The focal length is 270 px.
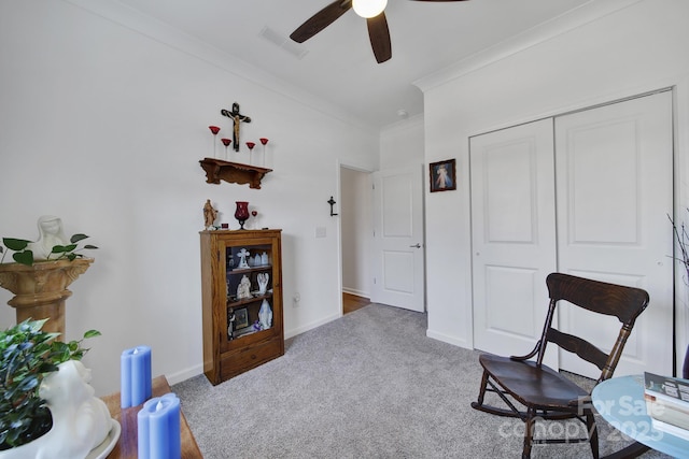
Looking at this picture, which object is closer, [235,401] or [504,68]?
[235,401]

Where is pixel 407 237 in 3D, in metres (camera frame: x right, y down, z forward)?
(0.88, 0.11, 3.71)

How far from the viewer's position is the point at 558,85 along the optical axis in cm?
207

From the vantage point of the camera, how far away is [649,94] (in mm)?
1770

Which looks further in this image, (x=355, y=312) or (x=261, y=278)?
(x=355, y=312)

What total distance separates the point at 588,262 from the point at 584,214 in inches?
14.4

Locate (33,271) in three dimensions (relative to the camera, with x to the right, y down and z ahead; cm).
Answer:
(-154, 21, 132)

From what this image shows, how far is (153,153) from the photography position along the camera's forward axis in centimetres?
200

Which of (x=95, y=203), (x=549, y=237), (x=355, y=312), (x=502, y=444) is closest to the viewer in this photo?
(x=502, y=444)

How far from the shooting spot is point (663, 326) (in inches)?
68.6

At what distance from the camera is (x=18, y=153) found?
1.53 metres

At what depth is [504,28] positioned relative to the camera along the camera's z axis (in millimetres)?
2102

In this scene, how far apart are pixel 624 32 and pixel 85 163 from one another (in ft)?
12.2

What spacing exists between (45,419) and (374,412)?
1.56 meters

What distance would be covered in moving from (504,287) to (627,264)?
798 mm

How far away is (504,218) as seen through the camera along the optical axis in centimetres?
236

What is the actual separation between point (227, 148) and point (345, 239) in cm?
276

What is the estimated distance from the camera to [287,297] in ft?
9.57

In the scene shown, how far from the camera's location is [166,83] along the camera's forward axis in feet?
6.77

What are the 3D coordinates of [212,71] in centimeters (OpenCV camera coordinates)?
(-115, -138, 232)

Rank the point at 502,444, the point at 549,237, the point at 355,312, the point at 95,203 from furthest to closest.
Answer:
the point at 355,312
the point at 549,237
the point at 95,203
the point at 502,444

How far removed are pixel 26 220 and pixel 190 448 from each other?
5.65ft
